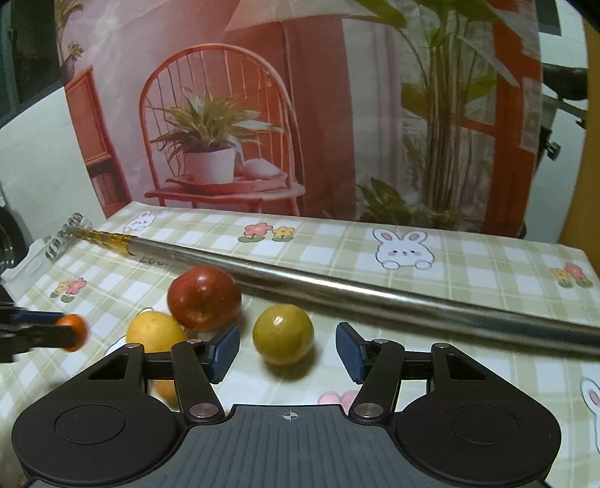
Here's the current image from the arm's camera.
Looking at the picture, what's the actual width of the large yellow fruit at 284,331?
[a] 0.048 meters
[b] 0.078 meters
a
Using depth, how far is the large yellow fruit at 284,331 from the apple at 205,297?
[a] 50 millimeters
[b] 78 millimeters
b
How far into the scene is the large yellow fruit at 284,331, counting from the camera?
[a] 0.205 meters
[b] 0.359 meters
a
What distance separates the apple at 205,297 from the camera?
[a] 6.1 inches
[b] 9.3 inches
b
